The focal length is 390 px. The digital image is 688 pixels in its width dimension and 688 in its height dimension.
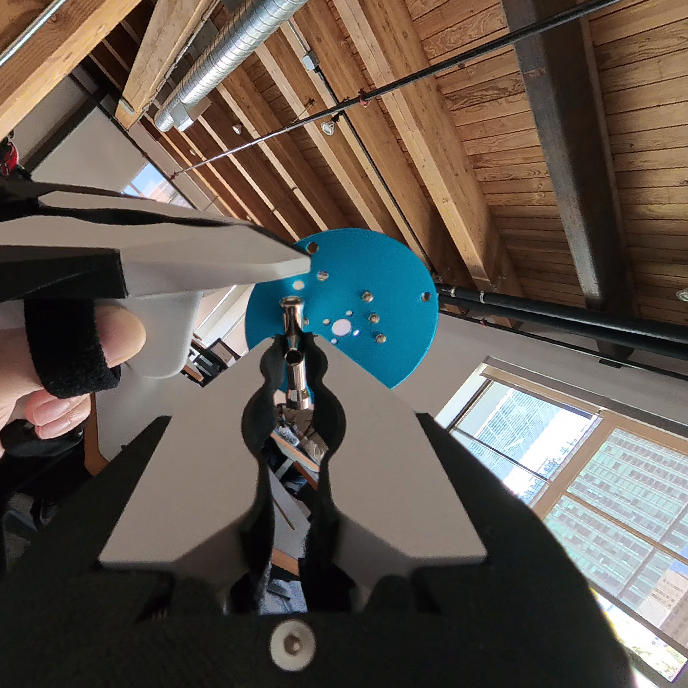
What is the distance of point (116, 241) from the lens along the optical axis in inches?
4.29

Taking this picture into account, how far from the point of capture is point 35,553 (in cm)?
5.7

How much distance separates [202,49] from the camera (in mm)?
4226

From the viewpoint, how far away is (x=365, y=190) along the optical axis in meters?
4.441

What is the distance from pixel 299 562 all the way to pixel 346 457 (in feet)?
2.856

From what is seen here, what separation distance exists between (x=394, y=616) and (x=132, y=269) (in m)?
0.107

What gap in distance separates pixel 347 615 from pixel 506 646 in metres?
0.022

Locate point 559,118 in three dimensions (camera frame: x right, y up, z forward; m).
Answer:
(1.121, 1.193, 2.364)

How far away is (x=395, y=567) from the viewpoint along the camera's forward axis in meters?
0.063

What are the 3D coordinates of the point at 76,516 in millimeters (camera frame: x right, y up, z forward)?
(-49, -31, 63)

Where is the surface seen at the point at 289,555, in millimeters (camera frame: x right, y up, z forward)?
(-125, -460, 807)

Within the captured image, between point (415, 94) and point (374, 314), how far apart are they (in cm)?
340.5

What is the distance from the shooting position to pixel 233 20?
9.794ft

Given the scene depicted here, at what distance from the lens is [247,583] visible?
0.626 meters

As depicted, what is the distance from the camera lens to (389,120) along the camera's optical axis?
3.738 m

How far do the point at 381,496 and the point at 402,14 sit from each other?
3515mm

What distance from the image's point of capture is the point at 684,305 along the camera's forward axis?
10.834 ft
